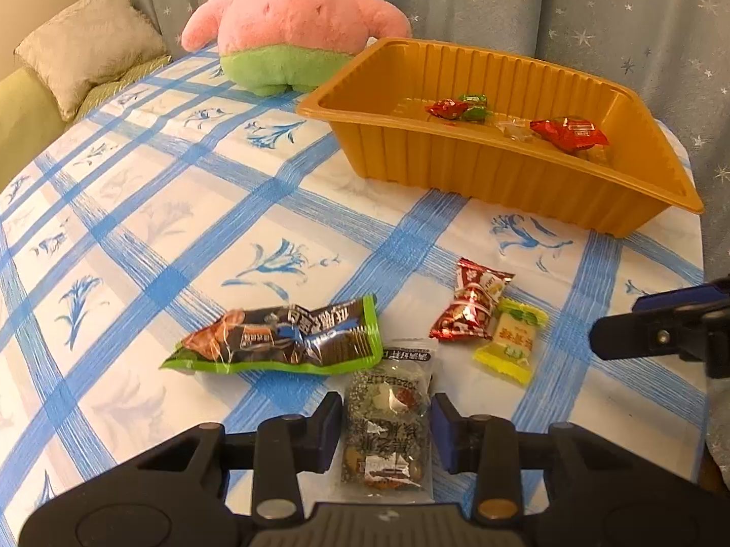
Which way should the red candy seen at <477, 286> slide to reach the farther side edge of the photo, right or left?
left
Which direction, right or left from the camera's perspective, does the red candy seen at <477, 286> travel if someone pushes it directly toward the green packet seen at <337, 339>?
left
